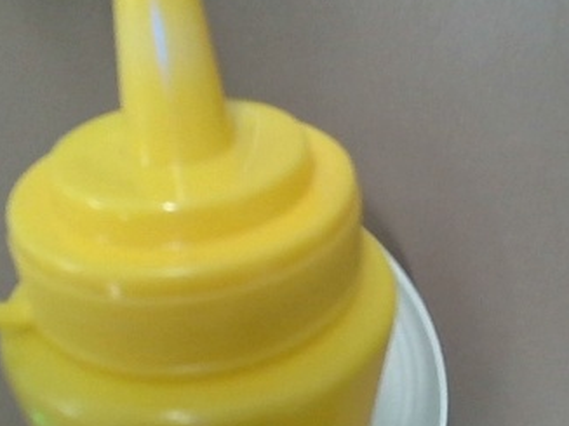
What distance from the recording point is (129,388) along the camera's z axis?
0.07m

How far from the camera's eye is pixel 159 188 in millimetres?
72

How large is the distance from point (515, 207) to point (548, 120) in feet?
0.13

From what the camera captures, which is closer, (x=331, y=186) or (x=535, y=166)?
(x=331, y=186)

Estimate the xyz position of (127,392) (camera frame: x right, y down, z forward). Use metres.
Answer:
(-0.015, 0.017, 0.065)

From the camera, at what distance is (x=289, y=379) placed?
70 millimetres

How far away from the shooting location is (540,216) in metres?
0.29

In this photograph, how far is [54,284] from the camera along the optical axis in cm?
6.5

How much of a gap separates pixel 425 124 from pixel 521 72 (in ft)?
0.15

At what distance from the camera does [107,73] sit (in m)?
0.33

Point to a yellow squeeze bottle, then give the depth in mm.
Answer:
(192, 376), 66 mm

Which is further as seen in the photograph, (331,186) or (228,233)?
(331,186)

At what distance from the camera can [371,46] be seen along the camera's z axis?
0.986 feet

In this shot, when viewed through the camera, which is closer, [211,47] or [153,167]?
[153,167]

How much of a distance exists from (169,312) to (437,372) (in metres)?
0.24

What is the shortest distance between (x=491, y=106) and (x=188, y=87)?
15.6 centimetres

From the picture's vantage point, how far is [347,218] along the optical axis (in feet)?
0.82

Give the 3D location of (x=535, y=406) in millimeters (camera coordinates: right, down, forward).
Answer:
(116, 89, 298)
